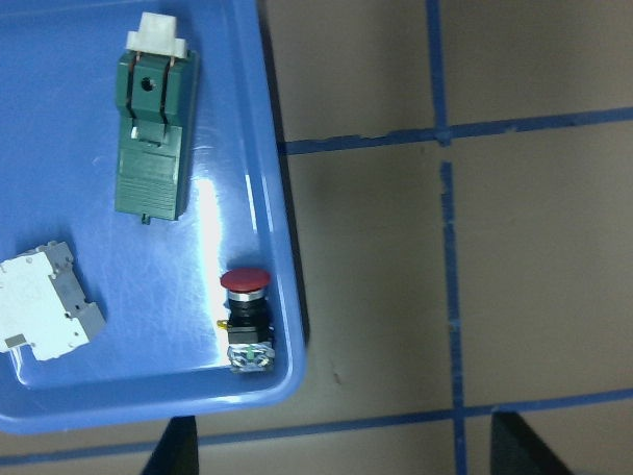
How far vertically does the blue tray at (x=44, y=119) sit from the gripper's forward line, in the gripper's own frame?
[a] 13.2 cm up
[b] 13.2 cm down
[a]
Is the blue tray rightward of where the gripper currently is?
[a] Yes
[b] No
[b]
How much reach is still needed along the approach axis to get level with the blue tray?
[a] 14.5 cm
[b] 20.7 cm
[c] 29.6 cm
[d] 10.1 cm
[b]
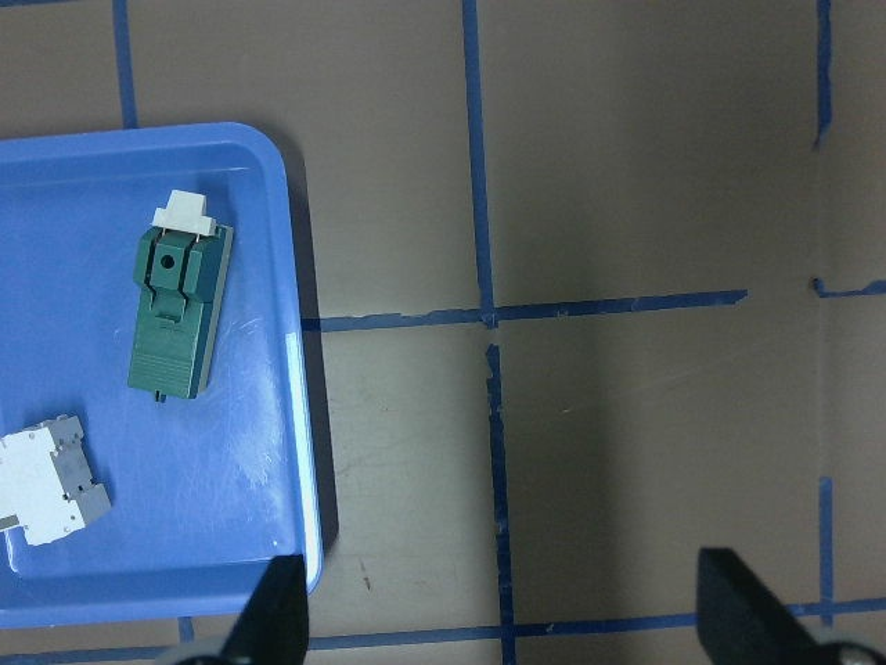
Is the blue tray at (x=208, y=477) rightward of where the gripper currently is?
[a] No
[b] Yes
[a]
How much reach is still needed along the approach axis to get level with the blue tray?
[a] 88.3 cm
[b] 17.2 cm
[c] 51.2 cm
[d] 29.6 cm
[d]
